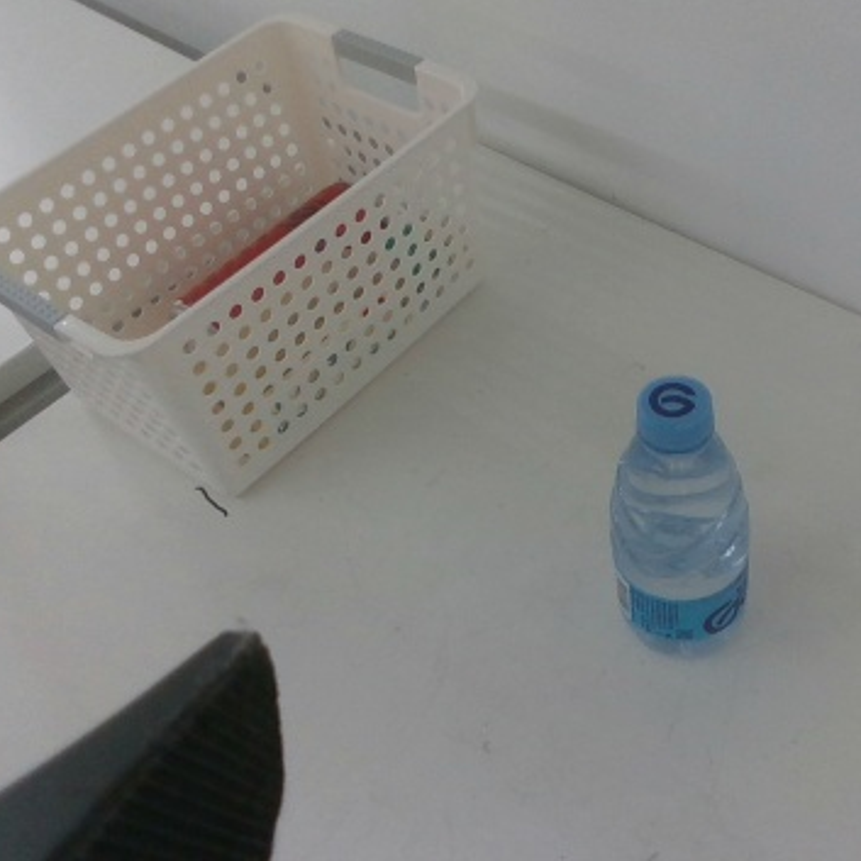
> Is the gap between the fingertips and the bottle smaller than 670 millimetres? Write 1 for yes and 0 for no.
1
